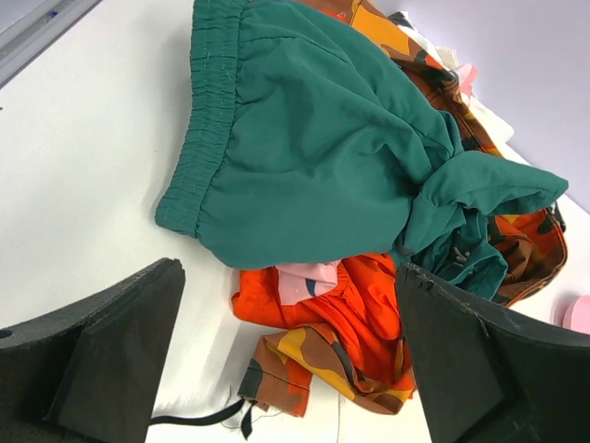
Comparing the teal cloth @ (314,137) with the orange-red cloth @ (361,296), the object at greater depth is the orange-red cloth.
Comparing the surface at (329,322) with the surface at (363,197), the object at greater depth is the surface at (329,322).
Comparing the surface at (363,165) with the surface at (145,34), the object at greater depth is the surface at (145,34).
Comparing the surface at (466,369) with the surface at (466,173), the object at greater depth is the surface at (466,173).
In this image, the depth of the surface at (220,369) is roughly 335 mm.
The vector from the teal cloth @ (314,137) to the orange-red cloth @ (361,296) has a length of 186 mm.
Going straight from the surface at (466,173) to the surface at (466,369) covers 281 mm.
